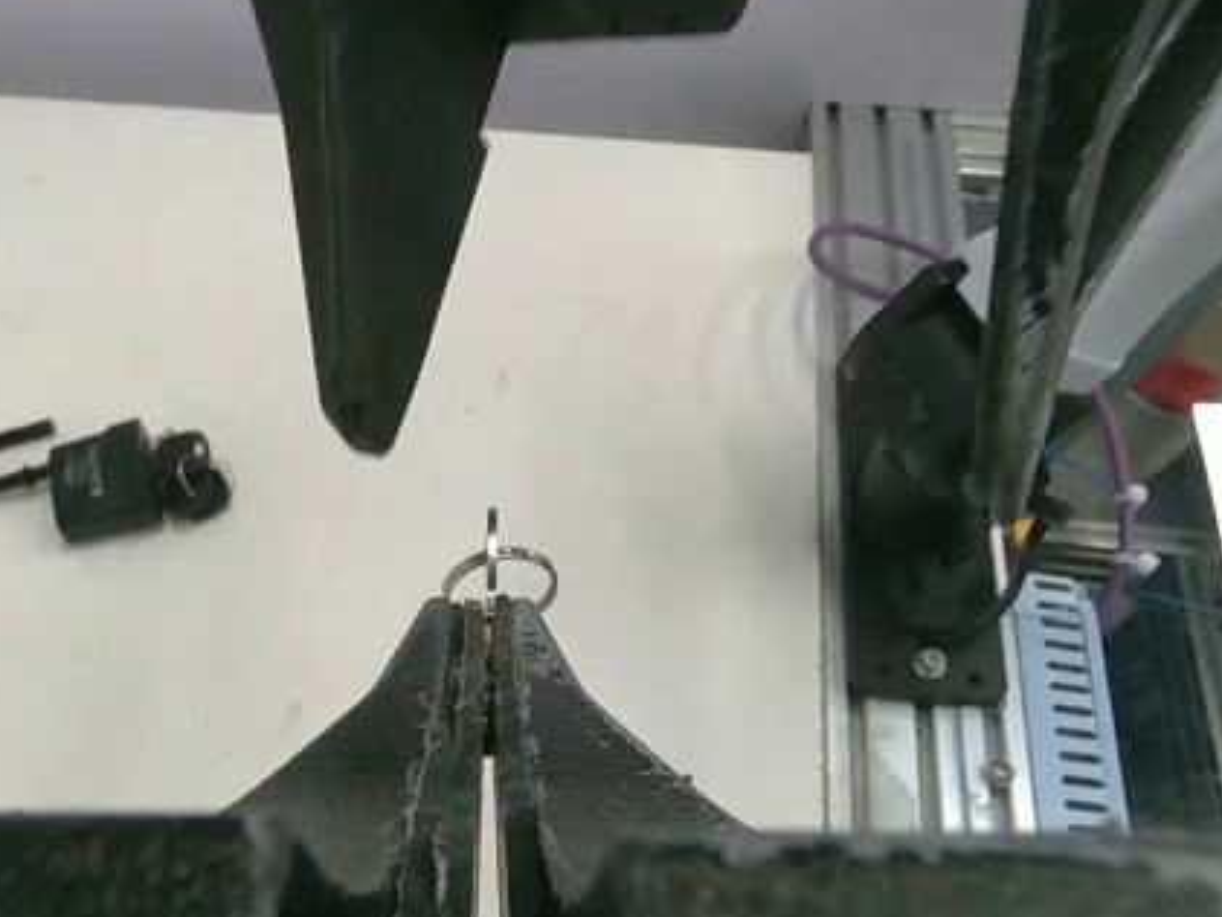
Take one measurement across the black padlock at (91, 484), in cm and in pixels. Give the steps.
Actual size ≈ 5.3 cm
Endpoints: (91, 436), (91, 541)
Size in the image = 541 - 436 = 105 px
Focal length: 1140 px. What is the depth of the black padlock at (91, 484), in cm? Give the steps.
Distance from the camera = focal length · actual size / size in the image = 1140 · 5.3 / 105 = 57.5 cm
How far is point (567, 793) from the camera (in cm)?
8.2
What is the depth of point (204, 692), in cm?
52.2
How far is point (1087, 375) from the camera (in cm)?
42.8
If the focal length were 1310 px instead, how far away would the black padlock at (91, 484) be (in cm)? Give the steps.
Distance from the camera = focal length · actual size / size in the image = 1310 · 5.3 / 105 = 66.1 cm
